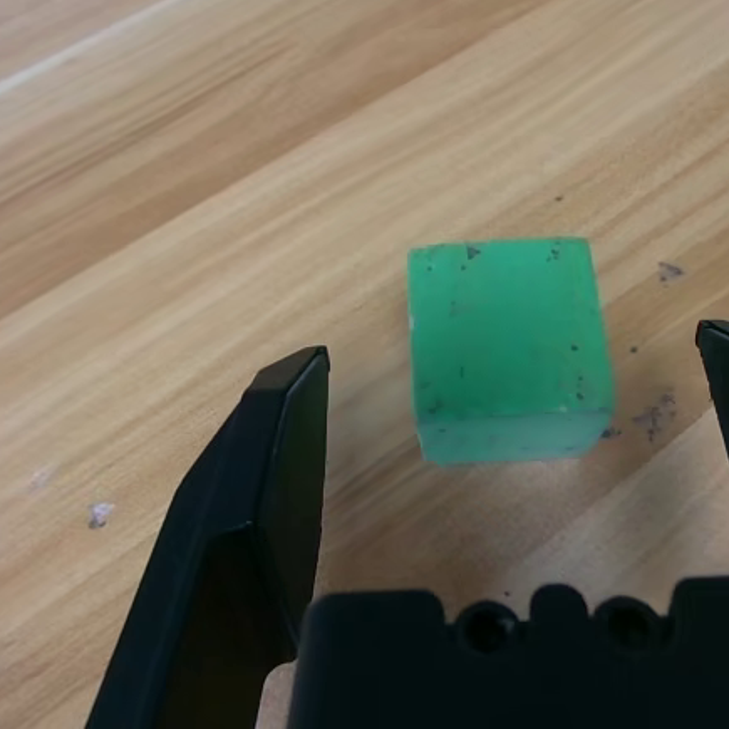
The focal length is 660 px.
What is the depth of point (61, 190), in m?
0.204
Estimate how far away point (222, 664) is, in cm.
7.3
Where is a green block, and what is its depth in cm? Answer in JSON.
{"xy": [510, 352], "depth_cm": 13.3}
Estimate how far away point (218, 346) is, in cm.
18.0
